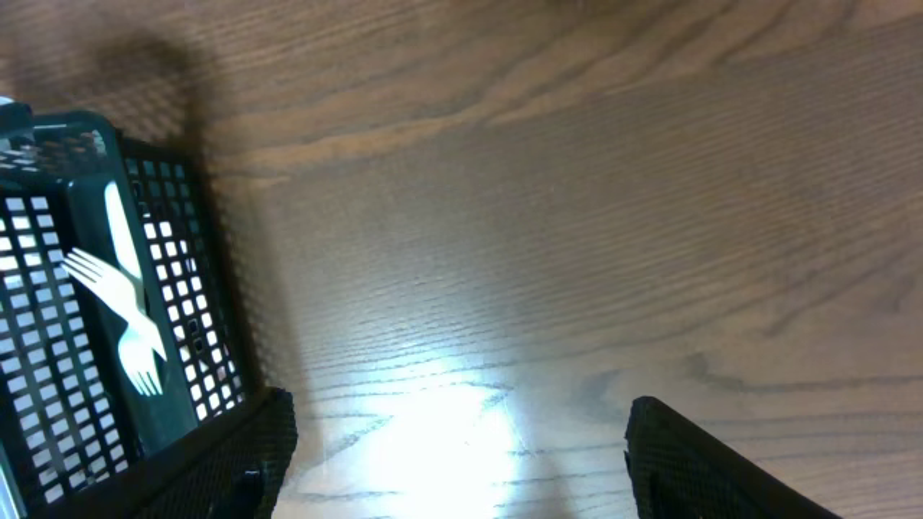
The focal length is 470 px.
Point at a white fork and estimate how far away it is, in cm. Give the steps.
Location: (88, 268)
Edge pixels: (84, 251), (159, 380)
Span in pixels = √((159 - 84)² + (380 - 251)²) = 149 px
Actual span ≈ 10.4 cm
Depth = focal length × actual span / span in pixels = 470 × 10.4 / 149 = 32.8 cm
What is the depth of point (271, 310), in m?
0.337
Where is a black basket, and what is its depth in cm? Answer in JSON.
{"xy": [81, 426], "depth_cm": 31.6}
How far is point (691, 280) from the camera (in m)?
0.308
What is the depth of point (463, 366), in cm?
33.1
